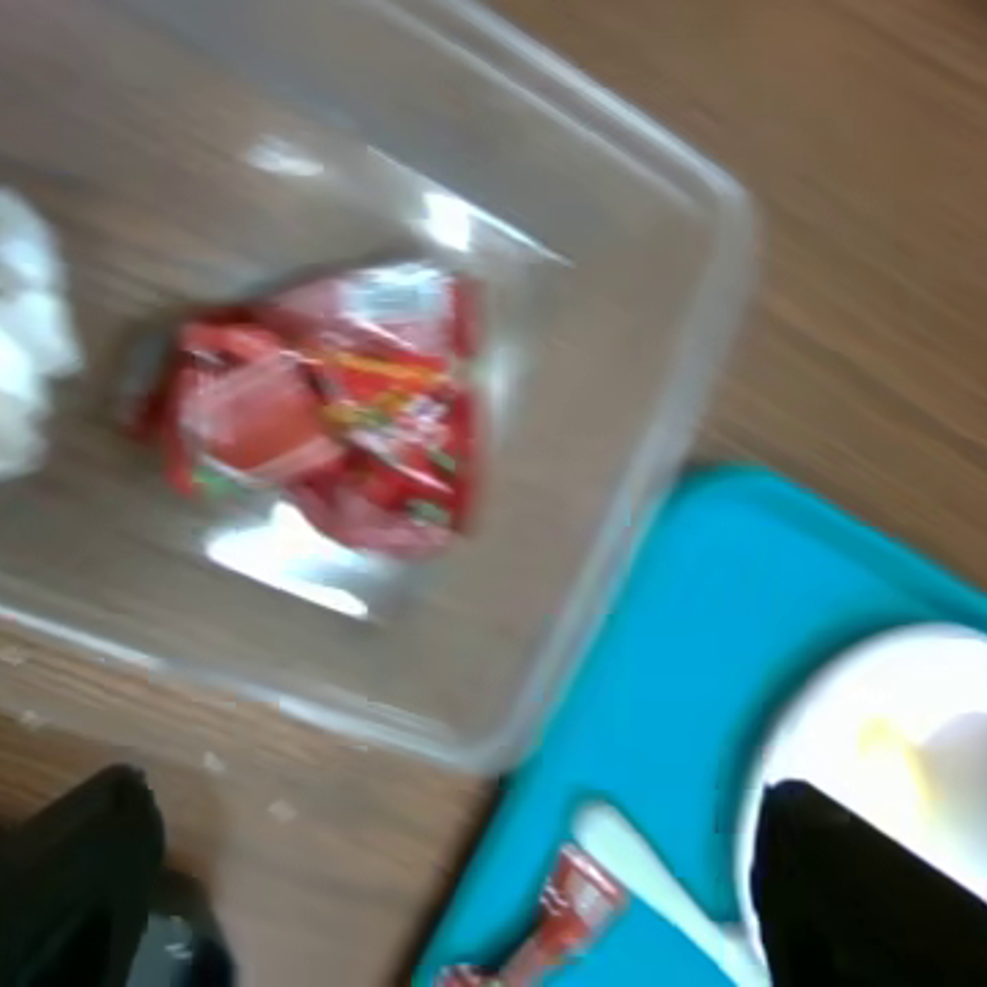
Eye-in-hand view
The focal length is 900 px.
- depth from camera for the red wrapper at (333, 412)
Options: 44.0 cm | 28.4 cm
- 28.4 cm
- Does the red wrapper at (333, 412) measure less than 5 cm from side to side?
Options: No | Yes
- No
